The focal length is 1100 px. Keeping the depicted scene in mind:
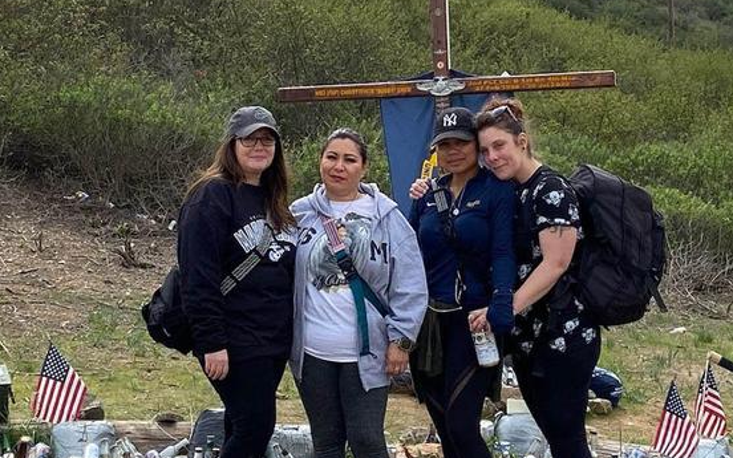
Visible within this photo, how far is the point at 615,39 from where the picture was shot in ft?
99.4

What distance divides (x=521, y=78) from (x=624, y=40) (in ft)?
82.9

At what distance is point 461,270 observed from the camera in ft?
14.3

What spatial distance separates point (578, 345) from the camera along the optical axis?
4.22m

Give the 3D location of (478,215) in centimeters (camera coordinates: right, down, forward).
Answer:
(44, -5, 428)

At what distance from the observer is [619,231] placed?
13.9 feet

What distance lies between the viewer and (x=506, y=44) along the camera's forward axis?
2604 centimetres

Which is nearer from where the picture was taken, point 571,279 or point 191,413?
point 571,279

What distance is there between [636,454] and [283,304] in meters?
2.55

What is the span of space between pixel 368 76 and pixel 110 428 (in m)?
14.2

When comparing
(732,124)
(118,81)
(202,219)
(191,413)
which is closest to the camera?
(202,219)

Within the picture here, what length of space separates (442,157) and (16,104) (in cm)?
1233

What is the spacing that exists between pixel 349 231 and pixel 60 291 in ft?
25.3

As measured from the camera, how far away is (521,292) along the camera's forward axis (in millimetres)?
4158

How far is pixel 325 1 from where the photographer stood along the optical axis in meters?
20.6

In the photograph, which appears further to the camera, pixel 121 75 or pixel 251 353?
pixel 121 75

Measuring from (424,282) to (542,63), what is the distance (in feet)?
72.7

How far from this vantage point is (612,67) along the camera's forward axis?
88.2 ft

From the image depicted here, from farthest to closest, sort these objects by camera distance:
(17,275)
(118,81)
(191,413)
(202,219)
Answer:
(118,81) → (17,275) → (191,413) → (202,219)

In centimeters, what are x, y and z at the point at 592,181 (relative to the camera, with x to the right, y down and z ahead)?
(88, -19, 429)

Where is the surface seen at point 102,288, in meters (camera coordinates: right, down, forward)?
(-2.83, 0.64, 11.80)

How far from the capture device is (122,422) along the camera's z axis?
19.9 ft
